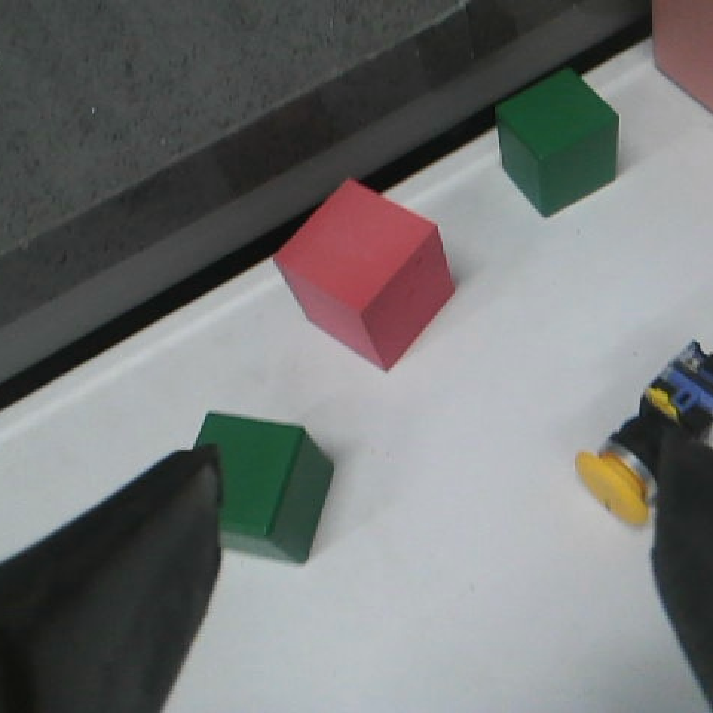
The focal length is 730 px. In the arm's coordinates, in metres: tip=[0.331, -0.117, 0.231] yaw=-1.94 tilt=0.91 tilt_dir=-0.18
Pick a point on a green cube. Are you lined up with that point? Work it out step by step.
Green cube: pixel (557, 129)
Where the gripper would land, going straight down: (536, 675)
Offset right in the image ~ 0.029 m
Offset up in the image ~ 0.246 m
Image right, in the arm's axes = (cos(yaw), sin(yaw)) = (cos(-1.94), sin(-1.94)) = (-0.361, -0.933)
Image up, in the arm's axes = (-sin(yaw), cos(yaw)) = (0.933, -0.361)
Move = offset right * image right + offset up * image up = 0.029 * (-0.361, -0.933) + 0.246 * (0.933, -0.361) = (0.219, -0.116) m
Target = tip + move = (0.331, -0.117) + (0.219, -0.116) = (0.550, -0.233) m
Length of the move = sqrt(0.219**2 + (-0.116)**2) = 0.248 m
Lined up (within 0.02 m)? 0.248 >= 0.02, so no
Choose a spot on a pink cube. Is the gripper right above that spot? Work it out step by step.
Pink cube: pixel (366, 274)
Where the gripper would land, going straight down: (536, 675)
Offset right in the image ~ -0.063 m
Offset up in the image ~ 0.161 m
Image right, in the arm's axes = (cos(yaw), sin(yaw)) = (cos(-1.94), sin(-1.94)) = (-0.361, -0.933)
Image up, in the arm's axes = (-sin(yaw), cos(yaw)) = (0.933, -0.361)
Move = offset right * image right + offset up * image up = -0.063 * (-0.361, -0.933) + 0.161 * (0.933, -0.361) = (0.173, 0.001) m
Target = tip + move = (0.331, -0.117) + (0.173, 0.001) = (0.504, -0.116) m
Length of the move = sqrt(0.173**2 + 0.001**2) = 0.173 m
Lined up (within 0.02 m)? 0.173 >= 0.02, so no
